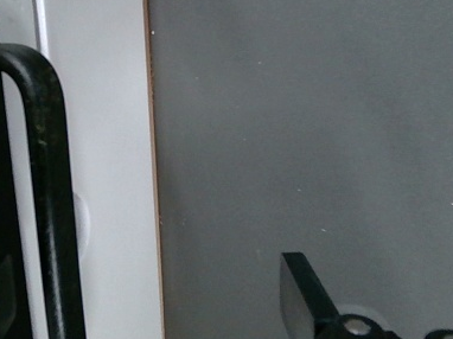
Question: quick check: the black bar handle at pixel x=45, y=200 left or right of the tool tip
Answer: left

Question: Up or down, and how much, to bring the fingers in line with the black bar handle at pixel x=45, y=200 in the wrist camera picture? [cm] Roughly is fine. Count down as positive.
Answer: -4

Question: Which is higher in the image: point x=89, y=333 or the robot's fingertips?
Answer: the robot's fingertips

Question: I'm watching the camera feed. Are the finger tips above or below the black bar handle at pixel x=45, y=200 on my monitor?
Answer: below

